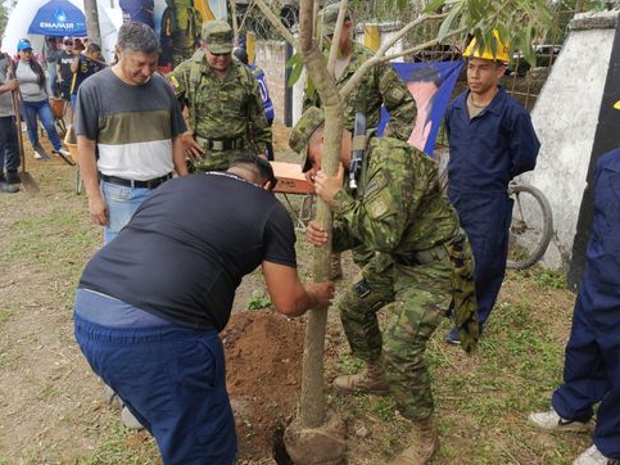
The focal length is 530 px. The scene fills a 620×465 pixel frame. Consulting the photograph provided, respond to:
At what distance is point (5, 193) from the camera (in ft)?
23.8

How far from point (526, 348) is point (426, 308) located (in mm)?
1678

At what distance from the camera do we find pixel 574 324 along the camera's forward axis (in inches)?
106

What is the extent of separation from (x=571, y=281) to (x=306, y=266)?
225 cm

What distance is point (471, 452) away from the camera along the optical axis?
2.69 m

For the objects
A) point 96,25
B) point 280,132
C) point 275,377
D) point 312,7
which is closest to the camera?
point 312,7

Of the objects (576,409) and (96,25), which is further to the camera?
(96,25)

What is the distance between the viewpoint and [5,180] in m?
7.34

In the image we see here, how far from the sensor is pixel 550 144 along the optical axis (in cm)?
463

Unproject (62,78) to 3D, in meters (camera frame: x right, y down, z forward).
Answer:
(-4.58, -2.83, 9.85)

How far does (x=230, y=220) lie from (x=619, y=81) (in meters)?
3.27

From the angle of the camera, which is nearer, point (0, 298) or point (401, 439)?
point (401, 439)

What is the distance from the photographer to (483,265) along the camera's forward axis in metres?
3.52

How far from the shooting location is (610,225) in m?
2.41

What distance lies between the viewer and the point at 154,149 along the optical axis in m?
3.28

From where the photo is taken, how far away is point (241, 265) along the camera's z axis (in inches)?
76.0

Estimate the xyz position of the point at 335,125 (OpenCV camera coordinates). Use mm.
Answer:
(103, -431, 2142)

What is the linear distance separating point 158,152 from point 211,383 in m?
1.85

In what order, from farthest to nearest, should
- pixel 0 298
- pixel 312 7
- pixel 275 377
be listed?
pixel 0 298 → pixel 275 377 → pixel 312 7

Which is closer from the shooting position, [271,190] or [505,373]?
[271,190]

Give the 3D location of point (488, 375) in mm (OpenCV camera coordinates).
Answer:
(1125, 902, 3353)

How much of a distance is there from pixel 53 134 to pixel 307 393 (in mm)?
7840

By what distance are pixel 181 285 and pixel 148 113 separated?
1738 mm
